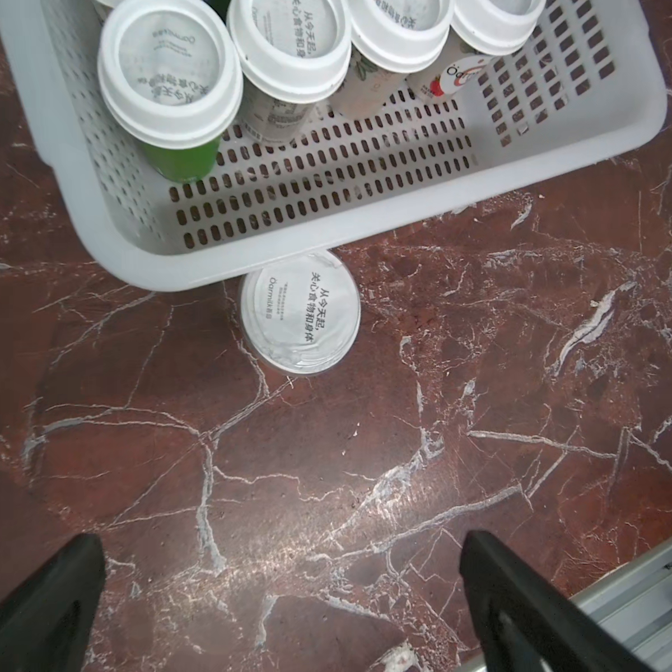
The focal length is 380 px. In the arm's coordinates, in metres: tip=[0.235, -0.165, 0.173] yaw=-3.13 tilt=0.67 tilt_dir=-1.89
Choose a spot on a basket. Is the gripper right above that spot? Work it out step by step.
Basket: at (564, 103)
Where the gripper would land: (221, 455)
Offset right in the picture ≈ 0.236 m
Offset up in the picture ≈ 0.230 m
Picture right, in the arm's axes = (cos(yaw), sin(yaw)) = (cos(-3.13), sin(-3.13)) = (-1.000, -0.012)
Picture up, in the arm's axes = (-sin(yaw), cos(yaw)) = (0.012, -1.000)
Move = offset right × picture right + offset up × picture up = 0.236 × (-1.000, -0.012) + 0.230 × (0.012, -1.000) = (-0.233, -0.233) m
Target = tip + move = (0.235, -0.165) + (-0.233, -0.233) = (0.002, -0.398) m
Length of the move = √((-0.233)² + (-0.233)²) = 0.330 m
Lined up (within 0.02 m)? 0.330 ≥ 0.02, so no
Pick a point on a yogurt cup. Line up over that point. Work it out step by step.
Yogurt cup: at (168, 57)
Where the gripper would land: (221, 455)
Offset right in the picture ≈ -0.038 m
Offset up in the picture ≈ 0.198 m
Picture right, in the arm's axes = (cos(yaw), sin(yaw)) = (cos(-3.13), sin(-3.13)) = (-1.000, -0.012)
Picture up, in the arm's axes = (-sin(yaw), cos(yaw)) = (0.012, -1.000)
Move = offset right × picture right + offset up × picture up = -0.038 × (-1.000, -0.012) + 0.198 × (0.012, -1.000) = (0.040, -0.198) m
Target = tip + move = (0.235, -0.165) + (0.040, -0.198) = (0.275, -0.363) m
Length of the move = √(0.040² + (-0.198)²) = 0.202 m
Lined up before moving (within 0.02 m)? 0.202 ≥ 0.02, so no
